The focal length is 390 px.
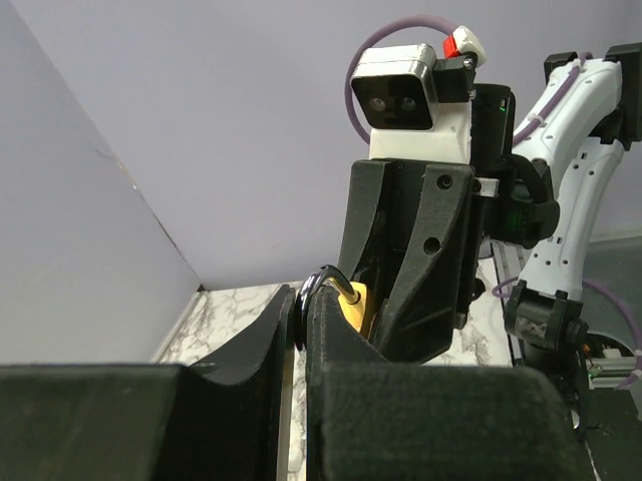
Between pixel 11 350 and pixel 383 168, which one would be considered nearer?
pixel 383 168

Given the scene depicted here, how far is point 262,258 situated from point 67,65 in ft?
1.855

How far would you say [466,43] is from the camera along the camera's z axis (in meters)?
0.200

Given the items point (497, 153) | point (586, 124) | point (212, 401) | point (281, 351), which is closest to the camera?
point (212, 401)

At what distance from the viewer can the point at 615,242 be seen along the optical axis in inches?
27.56

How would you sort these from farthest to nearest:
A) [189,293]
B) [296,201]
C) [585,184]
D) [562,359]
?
[189,293] > [296,201] > [562,359] > [585,184]

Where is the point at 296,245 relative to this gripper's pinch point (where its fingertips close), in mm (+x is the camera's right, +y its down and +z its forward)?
(-60, -21, 783)

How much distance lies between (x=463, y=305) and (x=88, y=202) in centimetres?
81.8

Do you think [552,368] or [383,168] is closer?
[383,168]

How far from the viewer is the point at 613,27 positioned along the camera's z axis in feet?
1.834

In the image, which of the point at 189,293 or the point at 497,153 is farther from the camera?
the point at 189,293

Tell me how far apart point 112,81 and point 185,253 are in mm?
434

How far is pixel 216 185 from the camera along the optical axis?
0.875 metres

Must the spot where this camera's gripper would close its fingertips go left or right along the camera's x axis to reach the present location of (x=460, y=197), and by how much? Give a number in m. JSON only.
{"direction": "right", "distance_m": 0.073}

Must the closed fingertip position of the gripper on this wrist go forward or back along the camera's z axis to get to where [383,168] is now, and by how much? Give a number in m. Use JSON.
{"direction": "forward", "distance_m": 0.064}

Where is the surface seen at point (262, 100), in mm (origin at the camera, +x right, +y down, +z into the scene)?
(-117, -272, 734)

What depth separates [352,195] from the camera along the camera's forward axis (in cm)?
22.1

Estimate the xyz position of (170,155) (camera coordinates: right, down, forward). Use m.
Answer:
(-0.336, -0.196, 0.851)

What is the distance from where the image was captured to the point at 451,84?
7.85 inches

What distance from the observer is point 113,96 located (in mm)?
791

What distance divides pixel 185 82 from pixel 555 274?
69.8 cm

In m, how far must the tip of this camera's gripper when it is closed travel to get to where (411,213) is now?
0.096

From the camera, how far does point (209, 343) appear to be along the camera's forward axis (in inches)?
33.73

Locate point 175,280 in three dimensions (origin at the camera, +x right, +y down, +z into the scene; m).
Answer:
(-0.380, 0.087, 0.996)

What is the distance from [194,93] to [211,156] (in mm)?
131

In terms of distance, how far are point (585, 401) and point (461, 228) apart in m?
0.451

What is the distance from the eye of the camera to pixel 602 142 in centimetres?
44.6
